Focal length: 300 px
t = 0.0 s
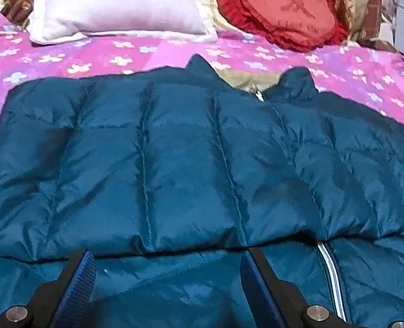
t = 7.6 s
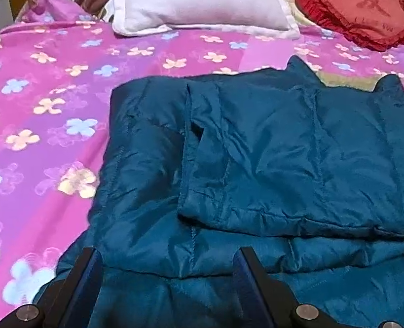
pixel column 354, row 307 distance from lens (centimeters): 15.5
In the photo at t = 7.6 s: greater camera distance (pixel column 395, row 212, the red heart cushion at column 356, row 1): red heart cushion at column 356, row 1
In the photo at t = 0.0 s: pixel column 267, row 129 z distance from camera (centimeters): 26.1
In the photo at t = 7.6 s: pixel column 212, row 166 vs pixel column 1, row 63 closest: pixel column 212, row 166
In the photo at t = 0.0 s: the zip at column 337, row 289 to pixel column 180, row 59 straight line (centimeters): 44.6
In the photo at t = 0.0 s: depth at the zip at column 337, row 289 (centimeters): 17.4
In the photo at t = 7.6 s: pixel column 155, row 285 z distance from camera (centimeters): 16.3
